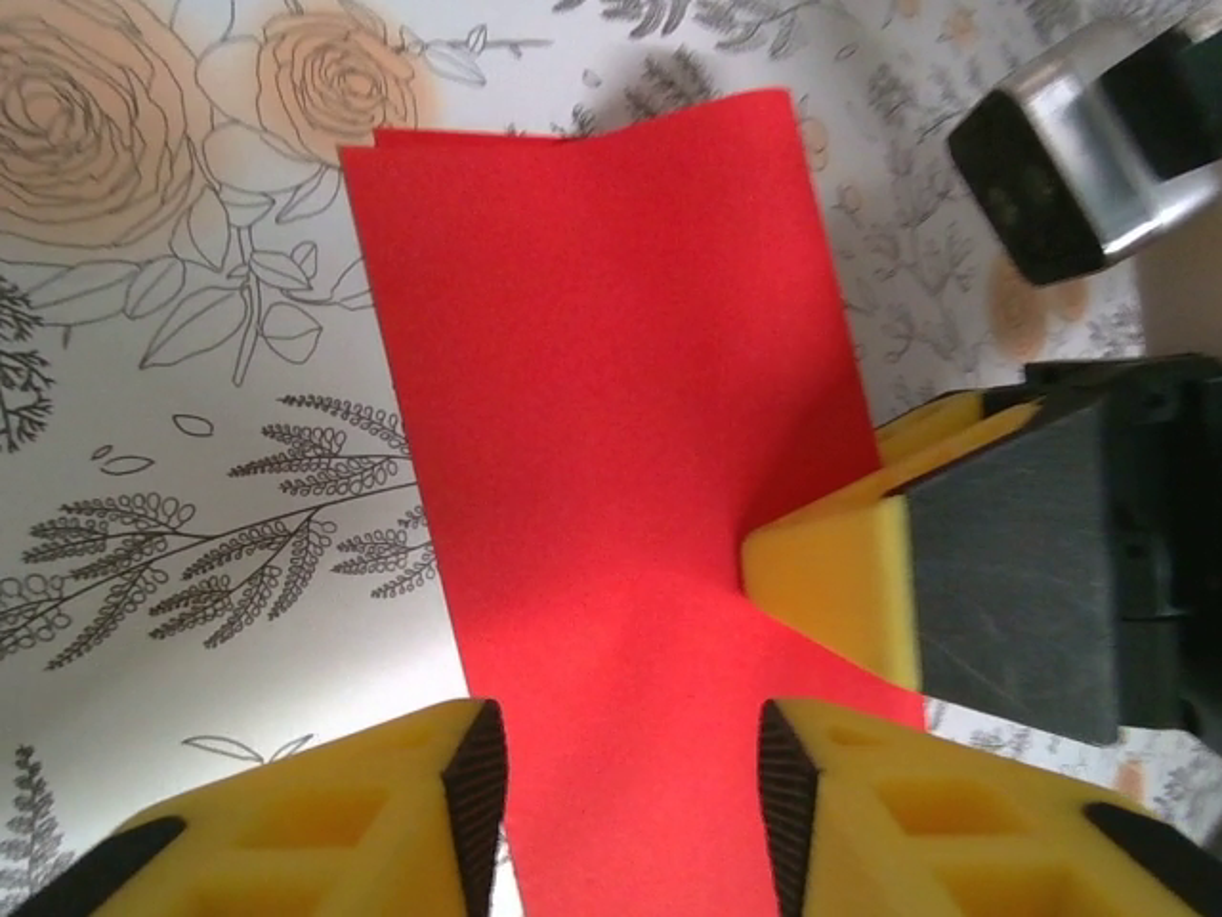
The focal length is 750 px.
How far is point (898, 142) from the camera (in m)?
0.213
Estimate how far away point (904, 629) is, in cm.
12.8
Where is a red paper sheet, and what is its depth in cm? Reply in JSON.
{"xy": [608, 310], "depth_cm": 14.7}
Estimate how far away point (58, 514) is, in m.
0.102
